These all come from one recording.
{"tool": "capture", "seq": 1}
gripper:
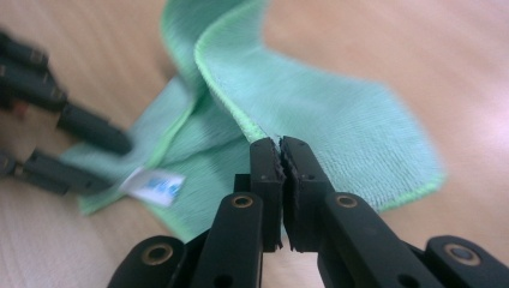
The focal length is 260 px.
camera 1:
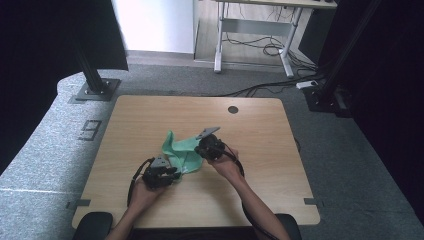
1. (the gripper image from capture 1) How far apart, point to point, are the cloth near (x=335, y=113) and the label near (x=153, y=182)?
Around 129 mm.
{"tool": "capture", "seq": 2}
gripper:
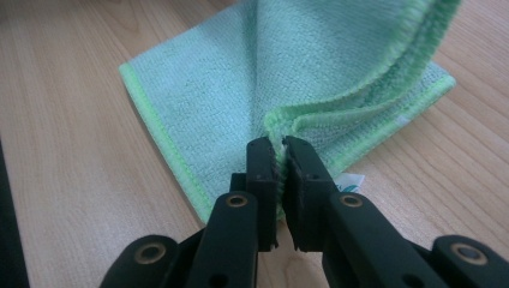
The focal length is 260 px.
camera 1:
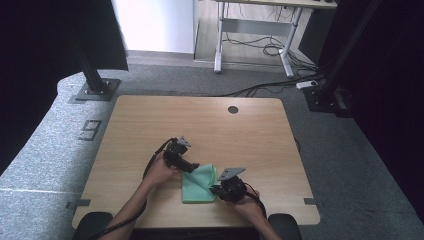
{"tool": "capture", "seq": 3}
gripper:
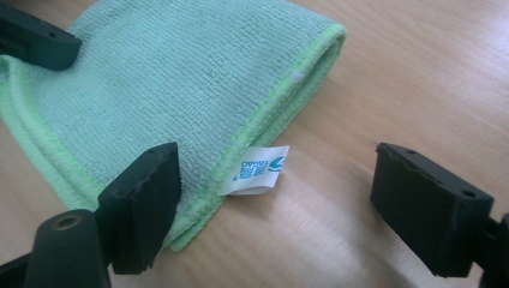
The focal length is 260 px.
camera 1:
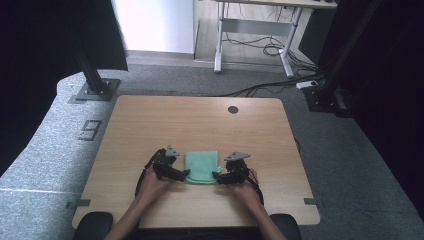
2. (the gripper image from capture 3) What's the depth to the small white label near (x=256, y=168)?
90 mm, roughly.
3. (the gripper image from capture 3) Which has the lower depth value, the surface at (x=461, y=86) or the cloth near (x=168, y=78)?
The cloth near (x=168, y=78), I think.
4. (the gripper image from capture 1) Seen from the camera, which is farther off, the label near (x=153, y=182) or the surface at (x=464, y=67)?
That's the surface at (x=464, y=67).
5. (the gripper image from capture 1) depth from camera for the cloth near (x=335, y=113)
177 mm or so.
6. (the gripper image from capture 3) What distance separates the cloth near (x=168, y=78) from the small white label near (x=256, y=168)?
It's about 53 mm.
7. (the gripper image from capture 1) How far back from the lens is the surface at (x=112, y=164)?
168 mm or so.
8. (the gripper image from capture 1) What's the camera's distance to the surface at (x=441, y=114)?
The camera is 204 mm from the surface at (x=441, y=114).
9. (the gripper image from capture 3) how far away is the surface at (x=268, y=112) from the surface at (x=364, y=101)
Somewhere around 60 mm.
